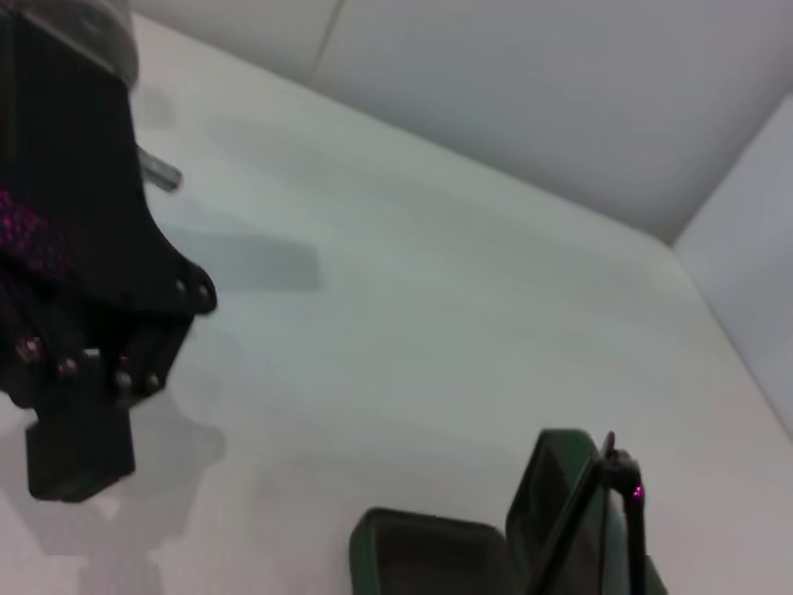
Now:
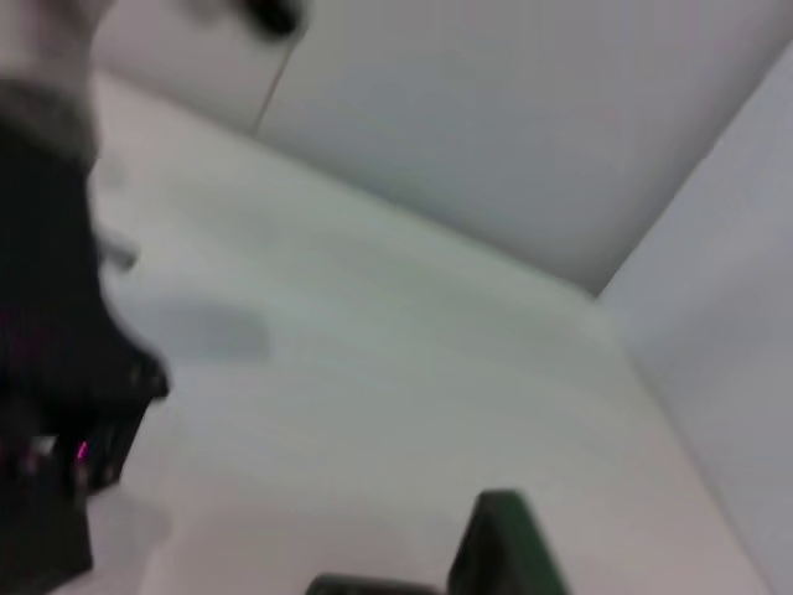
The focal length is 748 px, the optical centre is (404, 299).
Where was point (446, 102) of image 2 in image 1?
[510, 37]
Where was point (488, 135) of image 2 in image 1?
[555, 72]
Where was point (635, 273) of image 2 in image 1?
[712, 219]
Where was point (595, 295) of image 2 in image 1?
[669, 244]
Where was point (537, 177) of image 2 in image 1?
[607, 117]
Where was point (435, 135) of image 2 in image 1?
[498, 74]
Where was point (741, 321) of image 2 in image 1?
out of view
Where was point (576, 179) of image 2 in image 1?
[650, 118]
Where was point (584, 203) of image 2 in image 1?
[657, 145]
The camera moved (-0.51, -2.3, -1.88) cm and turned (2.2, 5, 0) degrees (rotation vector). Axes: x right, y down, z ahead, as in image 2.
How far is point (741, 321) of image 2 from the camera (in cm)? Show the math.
Same point in image 1: out of view, so can't triangulate
Depth by eye ≈ 65.2 cm
